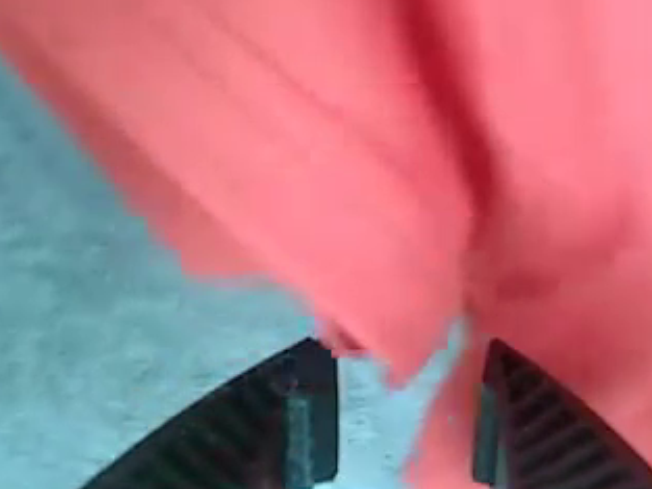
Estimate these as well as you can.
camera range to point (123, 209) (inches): 6.5
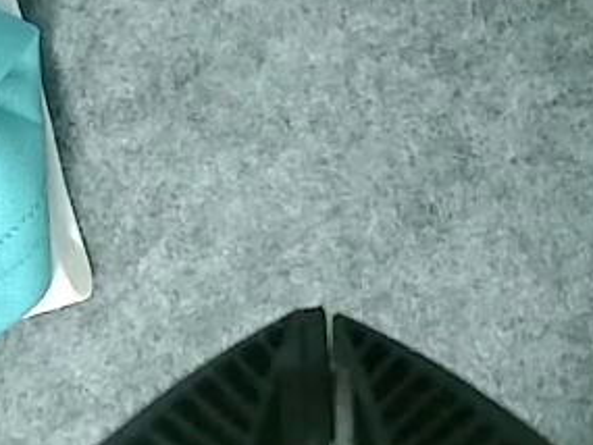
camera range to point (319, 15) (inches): 8.2
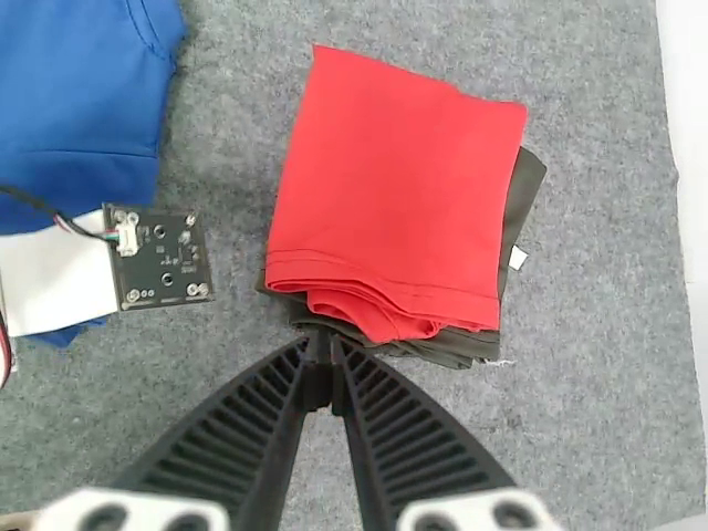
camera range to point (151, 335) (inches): 11.0
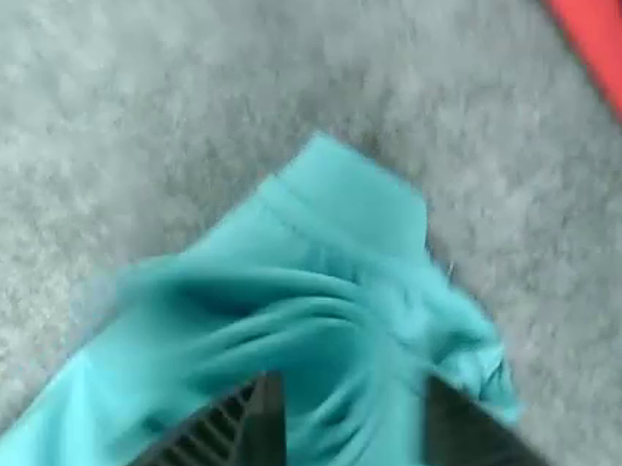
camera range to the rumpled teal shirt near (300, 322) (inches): 7.3
